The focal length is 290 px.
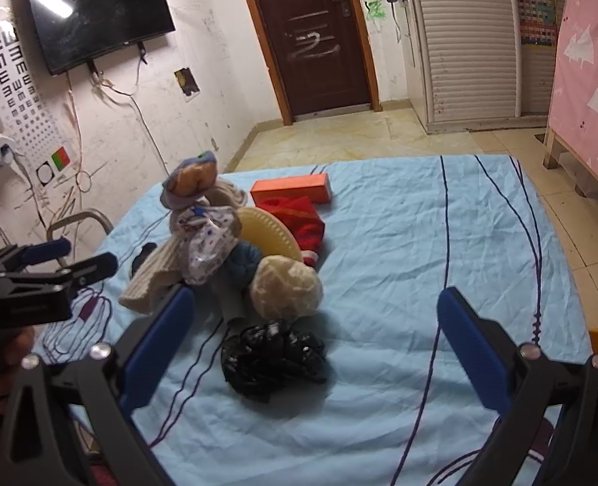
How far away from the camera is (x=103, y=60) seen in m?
0.92

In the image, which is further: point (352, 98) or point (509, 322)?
point (352, 98)

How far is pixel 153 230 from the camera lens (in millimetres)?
381

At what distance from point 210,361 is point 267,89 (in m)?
2.60

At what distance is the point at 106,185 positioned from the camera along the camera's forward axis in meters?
1.04

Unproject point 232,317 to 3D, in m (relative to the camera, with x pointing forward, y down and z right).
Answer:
(0.222, 0.059, -0.052)

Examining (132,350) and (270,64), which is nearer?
(132,350)

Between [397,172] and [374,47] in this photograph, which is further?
[374,47]

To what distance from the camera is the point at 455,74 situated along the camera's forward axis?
4.808 ft

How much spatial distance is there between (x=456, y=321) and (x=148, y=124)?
62.66 inches

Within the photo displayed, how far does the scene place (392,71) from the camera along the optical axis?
206.9 cm

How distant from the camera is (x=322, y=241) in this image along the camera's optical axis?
0.28 metres

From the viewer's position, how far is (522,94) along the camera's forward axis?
1438mm

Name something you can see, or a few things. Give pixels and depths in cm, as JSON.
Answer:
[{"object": "beige paper wad", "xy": [285, 287], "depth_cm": 19.6}, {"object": "crumpled black bag", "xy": [272, 355], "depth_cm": 17.1}]

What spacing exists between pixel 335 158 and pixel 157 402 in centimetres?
187.2

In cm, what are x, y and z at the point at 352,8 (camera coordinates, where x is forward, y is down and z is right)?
(174.0, -184.0, 40.7)

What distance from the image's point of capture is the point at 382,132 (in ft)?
6.56

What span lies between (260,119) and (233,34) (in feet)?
2.81
